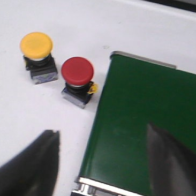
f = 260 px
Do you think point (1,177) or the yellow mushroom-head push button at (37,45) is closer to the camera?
point (1,177)
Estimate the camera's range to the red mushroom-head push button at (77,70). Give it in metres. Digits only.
0.302
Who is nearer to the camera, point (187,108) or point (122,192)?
point (122,192)
